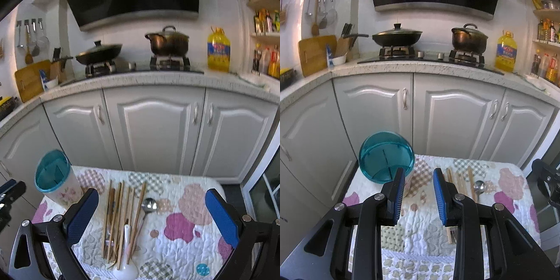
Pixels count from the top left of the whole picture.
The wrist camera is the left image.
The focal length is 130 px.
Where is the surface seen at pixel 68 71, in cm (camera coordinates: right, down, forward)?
(-66.7, -64.5, 98.9)

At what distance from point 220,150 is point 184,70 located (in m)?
0.458

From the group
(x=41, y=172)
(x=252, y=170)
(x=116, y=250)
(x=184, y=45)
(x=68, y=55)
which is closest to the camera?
(x=116, y=250)

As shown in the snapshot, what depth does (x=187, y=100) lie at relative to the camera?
523 mm

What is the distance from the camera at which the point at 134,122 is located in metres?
0.641

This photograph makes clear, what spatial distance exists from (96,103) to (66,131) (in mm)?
326

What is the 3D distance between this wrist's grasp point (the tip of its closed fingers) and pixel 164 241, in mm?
216

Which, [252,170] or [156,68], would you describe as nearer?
[156,68]

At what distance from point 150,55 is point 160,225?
1.088 meters

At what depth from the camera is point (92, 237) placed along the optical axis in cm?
25.1

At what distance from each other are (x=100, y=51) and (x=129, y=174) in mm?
709

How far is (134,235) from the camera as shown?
0.819ft

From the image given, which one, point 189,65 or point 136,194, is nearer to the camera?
point 136,194

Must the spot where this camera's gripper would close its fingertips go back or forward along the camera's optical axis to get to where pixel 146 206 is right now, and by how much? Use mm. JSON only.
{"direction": "forward", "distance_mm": 188}

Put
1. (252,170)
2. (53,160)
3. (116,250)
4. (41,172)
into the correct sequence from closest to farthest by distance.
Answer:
(116,250) < (41,172) < (53,160) < (252,170)

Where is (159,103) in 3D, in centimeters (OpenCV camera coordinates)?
(8.2, -16.0, 55.8)

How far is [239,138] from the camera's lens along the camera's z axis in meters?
0.561

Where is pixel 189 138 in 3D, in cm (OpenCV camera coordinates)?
(24.8, -1.3, 63.2)

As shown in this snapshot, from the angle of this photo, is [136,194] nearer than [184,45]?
Yes

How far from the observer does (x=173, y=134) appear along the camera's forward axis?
638 mm

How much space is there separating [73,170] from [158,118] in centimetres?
42.5

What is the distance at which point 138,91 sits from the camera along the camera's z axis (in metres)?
0.543

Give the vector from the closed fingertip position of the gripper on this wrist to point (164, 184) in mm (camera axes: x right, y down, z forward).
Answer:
(60, 81, 241)

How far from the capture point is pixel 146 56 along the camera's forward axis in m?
0.910

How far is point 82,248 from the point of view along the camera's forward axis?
0.224 m

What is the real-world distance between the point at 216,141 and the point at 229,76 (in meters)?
0.381

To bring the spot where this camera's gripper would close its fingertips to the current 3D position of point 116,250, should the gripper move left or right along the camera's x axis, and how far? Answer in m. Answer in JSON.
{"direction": "left", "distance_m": 0.070}
